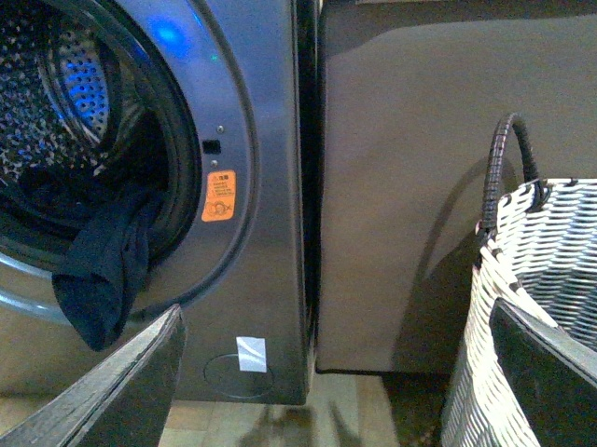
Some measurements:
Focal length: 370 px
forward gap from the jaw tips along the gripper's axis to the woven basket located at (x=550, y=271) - 22.3 cm
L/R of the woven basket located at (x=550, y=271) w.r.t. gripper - right
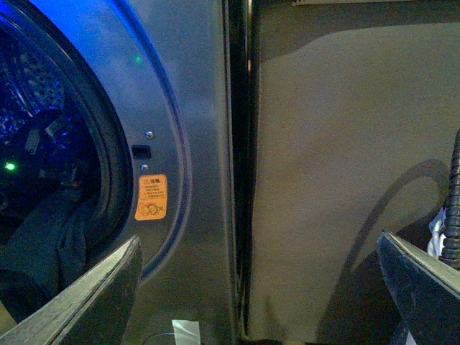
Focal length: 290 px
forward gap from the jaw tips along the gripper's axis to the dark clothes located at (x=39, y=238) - 19.3 cm
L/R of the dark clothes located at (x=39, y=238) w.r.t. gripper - left
